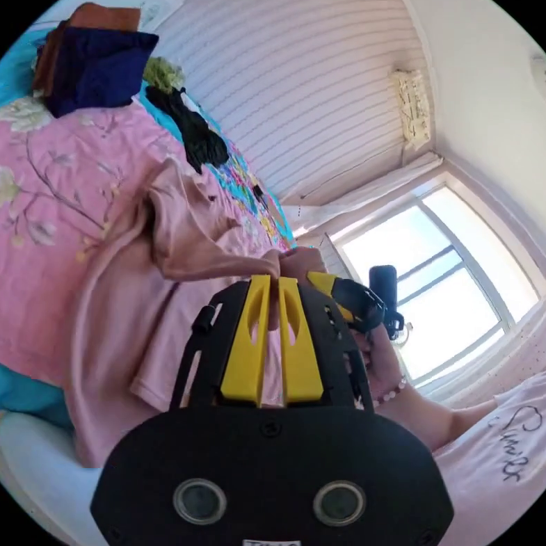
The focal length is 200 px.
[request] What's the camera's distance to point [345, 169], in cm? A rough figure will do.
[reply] ~233 centimeters.
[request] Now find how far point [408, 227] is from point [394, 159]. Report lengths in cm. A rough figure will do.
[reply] ~105 centimeters.
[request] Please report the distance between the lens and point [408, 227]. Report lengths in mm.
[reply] ~2317 millimeters.
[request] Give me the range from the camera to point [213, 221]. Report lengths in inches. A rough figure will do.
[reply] ~26 inches.
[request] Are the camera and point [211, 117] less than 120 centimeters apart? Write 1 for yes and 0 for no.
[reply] 0
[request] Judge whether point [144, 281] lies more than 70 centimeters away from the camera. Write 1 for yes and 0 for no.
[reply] 0
